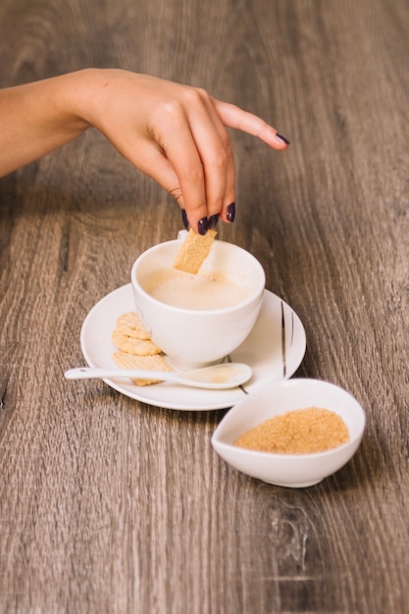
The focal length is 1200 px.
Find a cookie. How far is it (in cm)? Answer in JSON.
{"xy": [141, 364], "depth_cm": 83.9}
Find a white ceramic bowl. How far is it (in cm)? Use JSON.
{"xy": [281, 404], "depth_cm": 78.1}
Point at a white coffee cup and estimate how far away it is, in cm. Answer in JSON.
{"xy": [198, 322], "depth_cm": 79.7}
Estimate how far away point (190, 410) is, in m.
0.809
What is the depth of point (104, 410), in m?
0.818
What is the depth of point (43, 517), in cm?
74.0
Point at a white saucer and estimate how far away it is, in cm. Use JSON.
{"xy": [257, 352], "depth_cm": 86.1}
